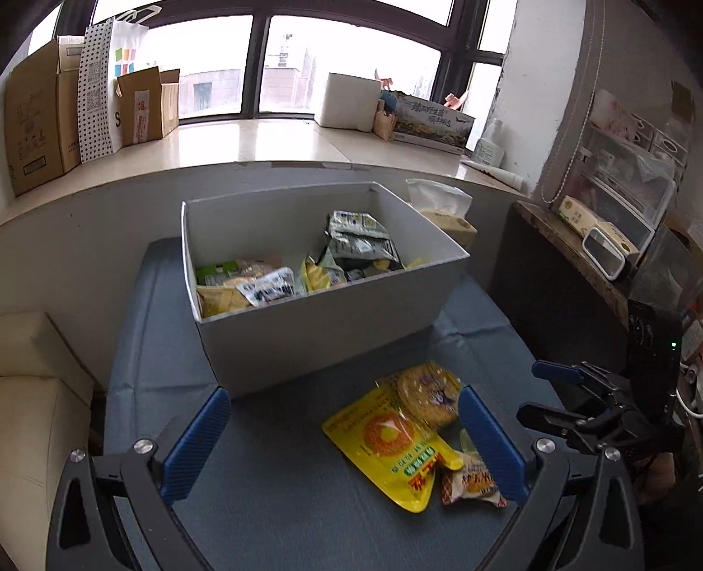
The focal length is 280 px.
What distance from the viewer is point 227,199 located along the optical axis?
313 millimetres

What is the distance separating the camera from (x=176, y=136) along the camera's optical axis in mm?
537

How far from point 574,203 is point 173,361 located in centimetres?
94.3

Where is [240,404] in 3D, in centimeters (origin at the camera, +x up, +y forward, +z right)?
(-11.5, 23.9, -11.0)

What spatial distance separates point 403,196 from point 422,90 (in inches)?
29.10

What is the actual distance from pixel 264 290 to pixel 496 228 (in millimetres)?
664

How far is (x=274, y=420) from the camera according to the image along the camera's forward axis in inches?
9.26

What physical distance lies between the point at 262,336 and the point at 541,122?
2.831 feet

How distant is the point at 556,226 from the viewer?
56.7 cm

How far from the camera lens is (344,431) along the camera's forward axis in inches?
9.28

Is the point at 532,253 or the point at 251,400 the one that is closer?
the point at 251,400

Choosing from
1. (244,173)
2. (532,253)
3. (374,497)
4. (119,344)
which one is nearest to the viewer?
(374,497)

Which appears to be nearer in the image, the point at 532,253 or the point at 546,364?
the point at 546,364

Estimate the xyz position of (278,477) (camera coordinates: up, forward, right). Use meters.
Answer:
(-0.166, 0.194, -0.064)

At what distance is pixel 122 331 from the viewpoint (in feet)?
0.862

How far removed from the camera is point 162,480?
49mm

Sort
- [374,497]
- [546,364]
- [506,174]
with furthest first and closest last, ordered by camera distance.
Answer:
[506,174] > [546,364] > [374,497]

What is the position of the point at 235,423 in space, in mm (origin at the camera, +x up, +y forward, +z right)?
(-129, 223, -110)

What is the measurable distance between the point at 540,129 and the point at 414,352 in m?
0.737

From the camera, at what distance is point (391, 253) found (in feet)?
1.056

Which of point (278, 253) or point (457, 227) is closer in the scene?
point (278, 253)

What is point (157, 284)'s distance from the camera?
1.090 ft

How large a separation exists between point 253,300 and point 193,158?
12.99 inches
